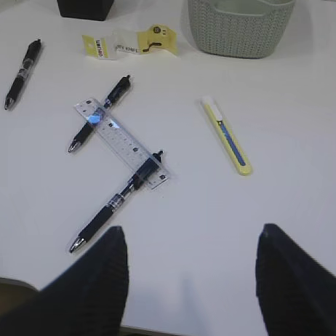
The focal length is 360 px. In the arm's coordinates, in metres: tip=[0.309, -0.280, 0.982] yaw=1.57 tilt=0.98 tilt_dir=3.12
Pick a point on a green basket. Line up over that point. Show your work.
Green basket: at (243, 25)
Spot straight below the gripper: (177, 324)
Gap right in the image ≈ 0.086 m
Gap up in the image ≈ 0.365 m
Image right, in the arm's axes = (cos(yaw), sin(yaw)) = (cos(1.57), sin(1.57)) = (0.001, 1.000)
Image up, in the arm's axes = (-sin(yaw), cos(yaw)) = (-1.000, 0.001)
Move = gap right × image right + gap up × image up = 0.086 × (0.001, 1.000) + 0.365 × (-1.000, 0.001) = (-0.365, 0.086) m
Target = tip + move = (0.309, -0.280) + (-0.365, 0.086) = (-0.056, -0.194) m
Length of the move = √((-0.365)² + 0.086²) = 0.375 m
Lined up to begin with (within 0.02 m)? 0.375 ≥ 0.02, so no
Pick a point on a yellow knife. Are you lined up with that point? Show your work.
Yellow knife: at (228, 135)
Spot straight below the gripper: (177, 324)
Gap right in the image ≈ 0.061 m
Gap up in the image ≈ 0.209 m
Image right, in the arm's axes = (cos(yaw), sin(yaw)) = (cos(1.57), sin(1.57)) = (0.001, 1.000)
Image up, in the arm's axes = (-sin(yaw), cos(yaw)) = (-1.000, 0.001)
Move = gap right × image right + gap up × image up = 0.061 × (0.001, 1.000) + 0.209 × (-1.000, 0.001) = (-0.209, 0.061) m
Target = tip + move = (0.309, -0.280) + (-0.209, 0.061) = (0.100, -0.219) m
Length of the move = √((-0.209)² + 0.061²) = 0.218 m
Lined up (within 0.02 m)? 0.218 ≥ 0.02, so no
